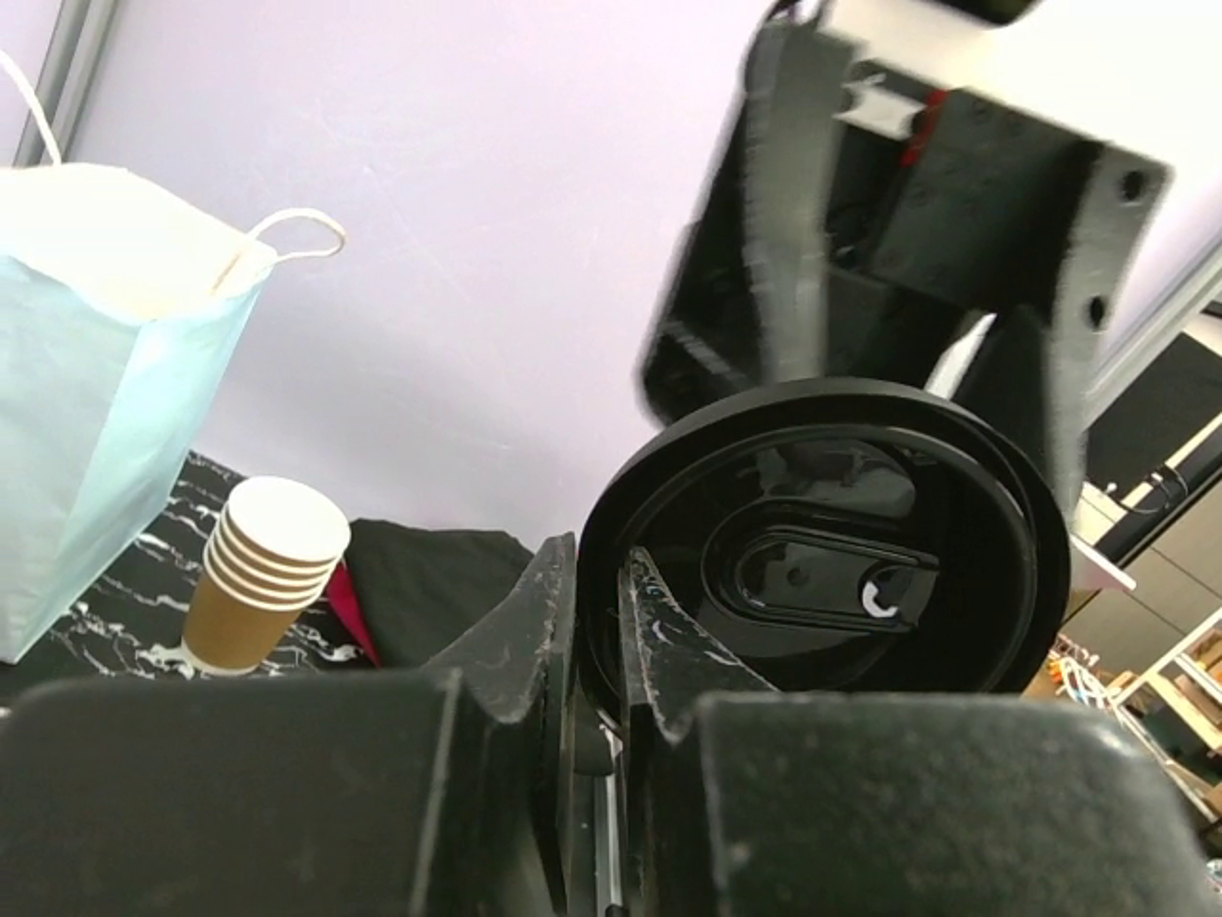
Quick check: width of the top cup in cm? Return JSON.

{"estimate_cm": 8.6}

